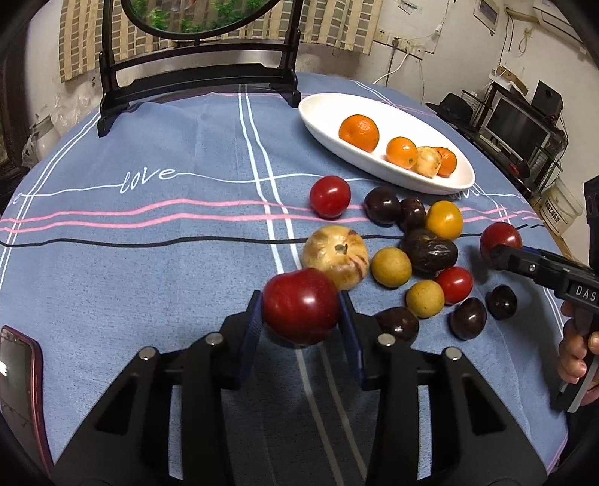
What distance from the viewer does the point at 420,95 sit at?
40.15 inches

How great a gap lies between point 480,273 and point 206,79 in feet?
1.567

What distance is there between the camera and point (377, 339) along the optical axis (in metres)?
0.075

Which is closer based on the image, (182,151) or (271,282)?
(271,282)

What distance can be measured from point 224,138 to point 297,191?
117 mm

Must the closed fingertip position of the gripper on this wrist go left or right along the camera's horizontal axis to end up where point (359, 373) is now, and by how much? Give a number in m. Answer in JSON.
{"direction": "right", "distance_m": 0.021}

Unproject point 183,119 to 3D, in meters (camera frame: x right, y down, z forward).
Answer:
(-0.161, -0.164, 0.260)

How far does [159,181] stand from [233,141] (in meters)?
0.097

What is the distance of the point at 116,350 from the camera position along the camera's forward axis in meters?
0.086

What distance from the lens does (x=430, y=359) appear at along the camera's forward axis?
0.069m

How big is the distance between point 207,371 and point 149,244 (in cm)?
11.2

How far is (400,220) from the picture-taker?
17.9cm

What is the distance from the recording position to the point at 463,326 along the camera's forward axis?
0.115m

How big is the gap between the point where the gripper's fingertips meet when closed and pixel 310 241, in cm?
3.3

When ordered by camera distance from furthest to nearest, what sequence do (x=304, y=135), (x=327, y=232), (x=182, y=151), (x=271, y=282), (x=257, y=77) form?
1. (x=257, y=77)
2. (x=304, y=135)
3. (x=182, y=151)
4. (x=327, y=232)
5. (x=271, y=282)

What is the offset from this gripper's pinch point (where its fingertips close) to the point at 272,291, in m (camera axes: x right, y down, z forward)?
(-0.012, -0.010, -0.027)

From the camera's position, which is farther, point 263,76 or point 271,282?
point 263,76

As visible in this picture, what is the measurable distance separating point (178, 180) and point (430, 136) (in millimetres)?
372

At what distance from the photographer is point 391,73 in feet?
2.943

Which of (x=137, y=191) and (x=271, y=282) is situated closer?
(x=271, y=282)

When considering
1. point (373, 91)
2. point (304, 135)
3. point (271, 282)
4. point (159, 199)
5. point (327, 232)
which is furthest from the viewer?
point (373, 91)

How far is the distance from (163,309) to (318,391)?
96 millimetres

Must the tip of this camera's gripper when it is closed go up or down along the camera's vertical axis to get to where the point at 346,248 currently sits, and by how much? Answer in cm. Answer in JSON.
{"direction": "up", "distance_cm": 2.9}

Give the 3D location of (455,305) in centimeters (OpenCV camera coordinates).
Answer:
(11.9, 5.2, 14.1)

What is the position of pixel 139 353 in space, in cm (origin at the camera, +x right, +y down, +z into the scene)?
(-5.9, 4.3, 6.1)

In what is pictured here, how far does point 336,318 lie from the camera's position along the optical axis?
4.07 inches

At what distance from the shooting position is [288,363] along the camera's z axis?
106 millimetres
